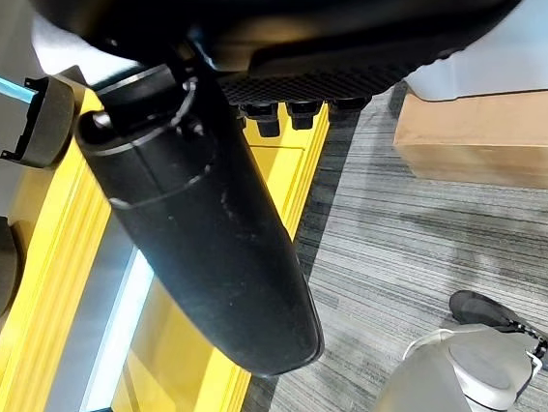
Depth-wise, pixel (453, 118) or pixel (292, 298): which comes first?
Checking pixel (453, 118) against pixel (292, 298), the one with less depth is pixel (292, 298).
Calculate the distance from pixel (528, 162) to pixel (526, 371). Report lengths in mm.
Taking depth into account, pixel (528, 162) and pixel (526, 371) are 320 mm apart.
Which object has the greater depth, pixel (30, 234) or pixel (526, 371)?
Given pixel (30, 234) and pixel (526, 371), the farther one from the lens is pixel (30, 234).
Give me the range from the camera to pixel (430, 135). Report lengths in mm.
Pixel (430, 135) lies at roughly 526 mm from the camera.
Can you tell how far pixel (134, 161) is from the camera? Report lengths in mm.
The scene depth at pixel (134, 161) is 60 mm.
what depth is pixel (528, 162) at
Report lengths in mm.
The scene depth at pixel (528, 162) is 472 mm.
